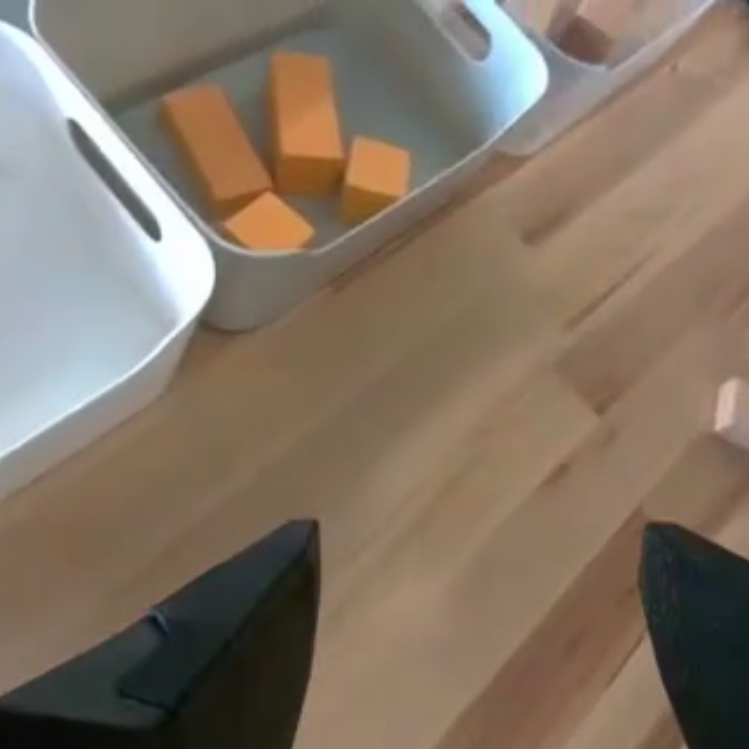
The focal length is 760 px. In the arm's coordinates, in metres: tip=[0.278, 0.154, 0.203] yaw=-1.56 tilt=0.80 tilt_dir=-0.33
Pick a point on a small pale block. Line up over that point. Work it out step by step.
Small pale block: at (745, 410)
Where the gripper would land: (274, 678)
Error right in the image ~ 0.243 m
Error up in the image ~ 0.144 m
Image right, in the arm's axes = (cos(yaw), sin(yaw)) = (cos(-1.56), sin(-1.56)) = (0.011, -1.000)
Image up, in the arm's axes = (-sin(yaw), cos(yaw)) = (1.000, 0.011)
Move = error right * image right + error up * image up = 0.243 * (0.011, -1.000) + 0.144 * (1.000, 0.011) = (0.147, -0.241) m
Goal = tip + move = (0.278, 0.154) + (0.147, -0.241) = (0.425, -0.087) m
Distance to move = sqrt(0.147**2 + (-0.241)**2) = 0.282 m
Lined up to begin with (within 0.02 m)? 0.282 >= 0.02, so no
